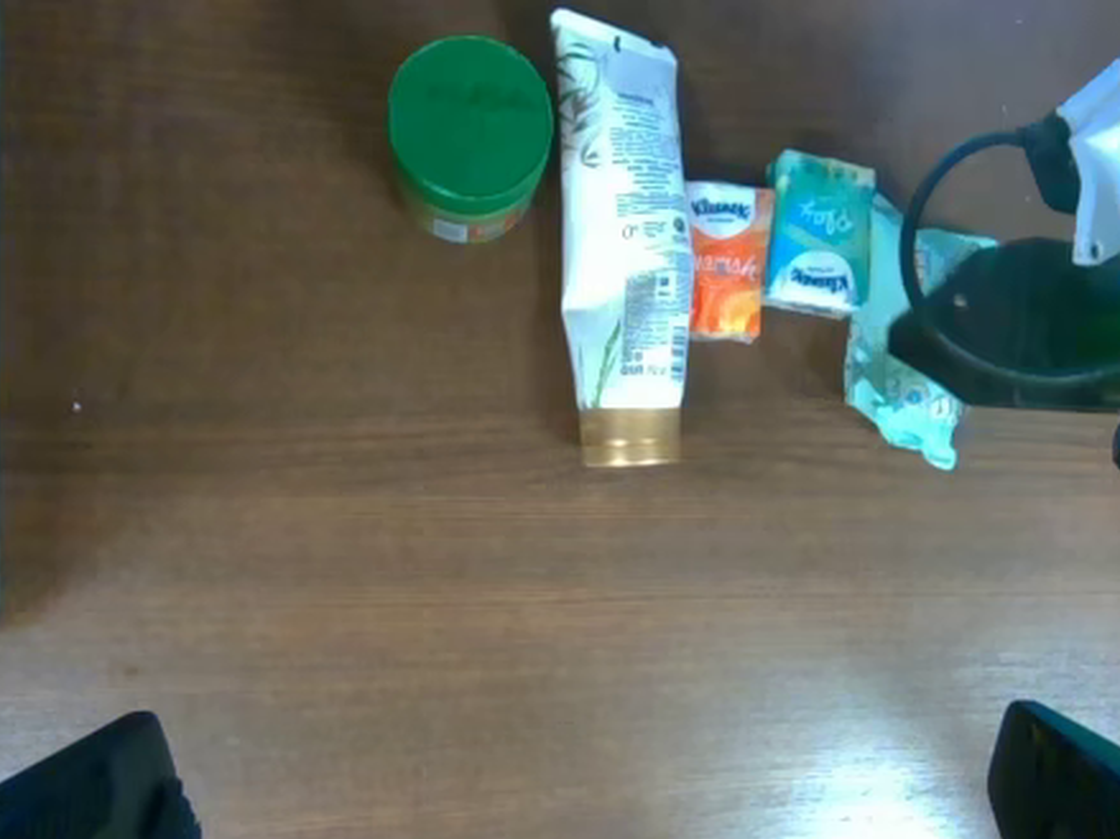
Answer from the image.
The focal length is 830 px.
For the round container and the packet @ (730, 207), which is farther from the camera?
Answer:
When the round container and the packet @ (730, 207) are compared by camera distance, the farther is the packet.
the packet @ (730, 207), width
(in centimetres)
Answer:
The real width of the packet @ (730, 207) is roughly 3.4 centimetres.
How long is the packet @ (730, 207) physically in centimetres?
Answer:
Tip to tip, the packet @ (730, 207) measures about 7.6 centimetres.
Tell me how far it is between the packet @ (730, 207) and the round container @ (470, 103). (in centimetres)
Answer:
In the real scene, the packet @ (730, 207) and the round container @ (470, 103) are separated by 14.2 centimetres, point to point.
